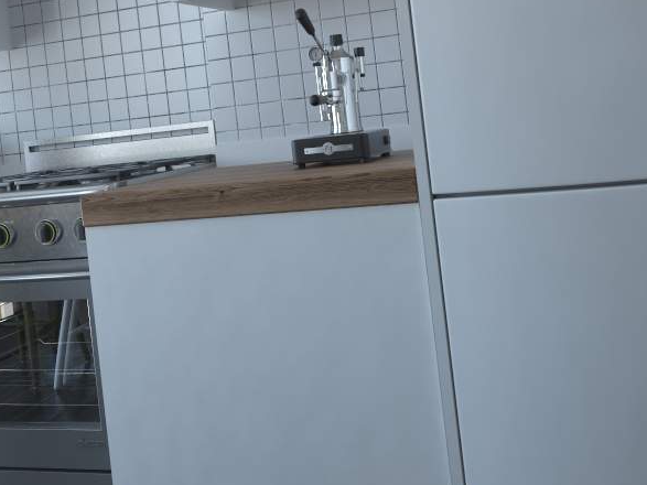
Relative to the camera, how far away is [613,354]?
1.89 m

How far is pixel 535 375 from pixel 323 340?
16.9 inches

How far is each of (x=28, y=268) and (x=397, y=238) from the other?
104 cm

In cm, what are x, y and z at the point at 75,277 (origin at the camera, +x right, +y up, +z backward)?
(-61, -9, -239)

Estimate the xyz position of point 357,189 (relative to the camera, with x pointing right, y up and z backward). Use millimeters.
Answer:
(70, 110, -2008)

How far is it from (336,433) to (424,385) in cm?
22

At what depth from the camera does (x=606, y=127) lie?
1.83 meters

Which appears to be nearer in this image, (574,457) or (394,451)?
(574,457)

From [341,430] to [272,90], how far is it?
3.49ft

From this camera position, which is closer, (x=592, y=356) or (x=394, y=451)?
(x=592, y=356)

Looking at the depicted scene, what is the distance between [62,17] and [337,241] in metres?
1.55

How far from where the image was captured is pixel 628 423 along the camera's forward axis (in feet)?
6.26

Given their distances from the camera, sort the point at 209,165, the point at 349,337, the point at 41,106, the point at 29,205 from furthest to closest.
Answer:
the point at 41,106 > the point at 209,165 > the point at 29,205 > the point at 349,337

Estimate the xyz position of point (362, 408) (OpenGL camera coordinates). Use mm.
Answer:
(77, -338, -2088)

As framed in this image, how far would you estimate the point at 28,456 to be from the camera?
258 cm

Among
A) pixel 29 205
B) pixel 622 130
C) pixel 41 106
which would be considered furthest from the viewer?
pixel 41 106

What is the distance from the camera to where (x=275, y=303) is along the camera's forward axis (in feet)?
6.92

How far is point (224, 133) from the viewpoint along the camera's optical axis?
2.83 meters

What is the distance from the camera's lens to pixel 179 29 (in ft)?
9.74

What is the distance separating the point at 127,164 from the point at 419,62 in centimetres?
127

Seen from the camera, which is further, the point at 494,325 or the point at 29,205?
the point at 29,205

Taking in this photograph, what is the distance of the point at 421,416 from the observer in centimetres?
205

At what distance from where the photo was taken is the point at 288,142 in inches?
109
